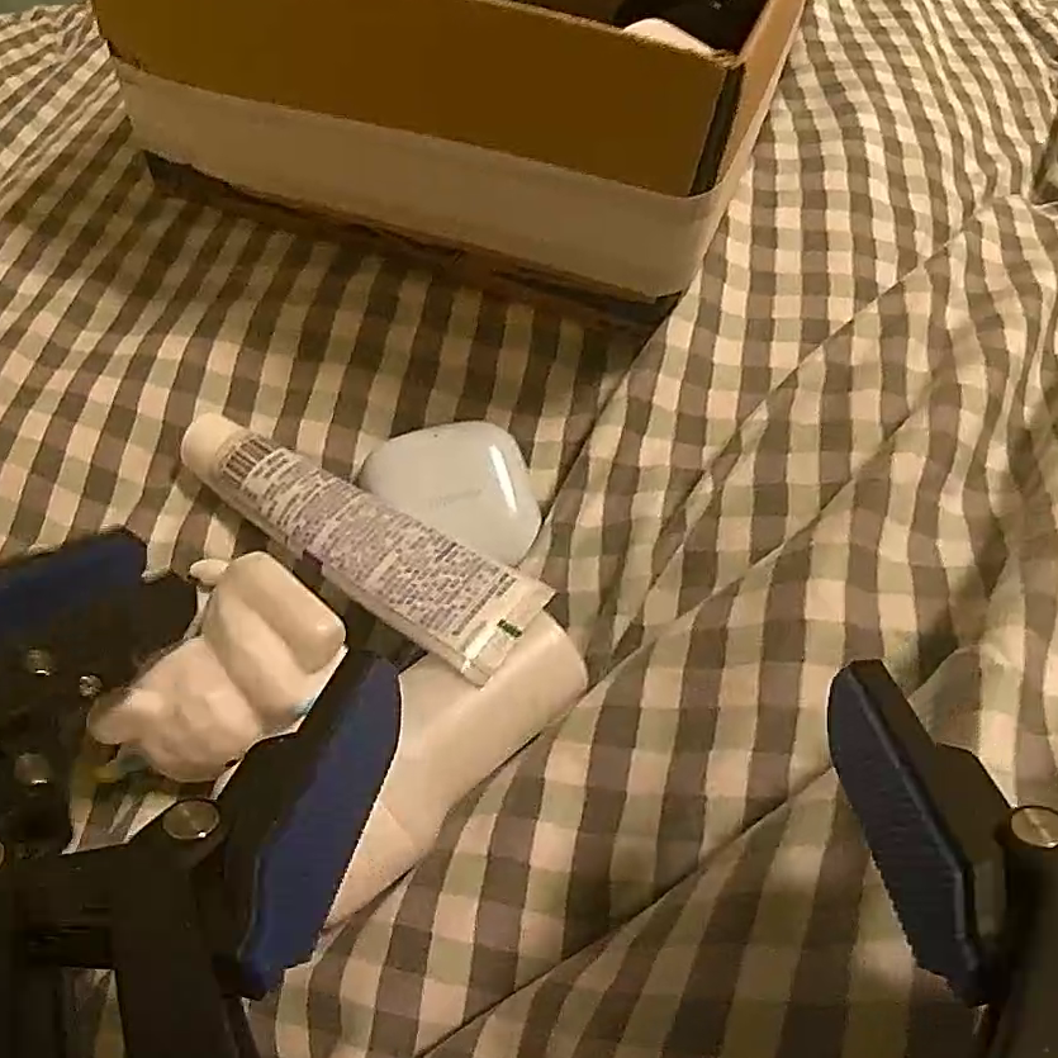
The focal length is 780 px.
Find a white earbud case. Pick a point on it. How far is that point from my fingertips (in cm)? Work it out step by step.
Where the fingertips would meet: at (623, 678), depth ≈ 12.9 cm
White earbud case: at (464, 482), depth ≈ 21.5 cm
Ahead = object depth - fingertip depth = 21.5 - 12.9 = 8.6 cm
Right of the fingertips ≈ -4.4 cm
Down from the fingertips ≈ -3.1 cm
Total distance = sqrt(ahead^2 + right^2 + down^2) = sqrt(8.6^2 + (-4.4)^2 + (-3.1)^2) = 10.1 cm
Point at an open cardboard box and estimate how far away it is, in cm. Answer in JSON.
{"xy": [413, 41], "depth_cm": 17.5}
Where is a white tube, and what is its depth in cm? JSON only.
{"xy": [363, 544], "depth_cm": 18.8}
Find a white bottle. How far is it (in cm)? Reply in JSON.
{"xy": [475, 713], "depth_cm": 17.0}
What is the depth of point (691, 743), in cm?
16.3
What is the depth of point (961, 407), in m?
0.21
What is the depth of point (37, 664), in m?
0.12
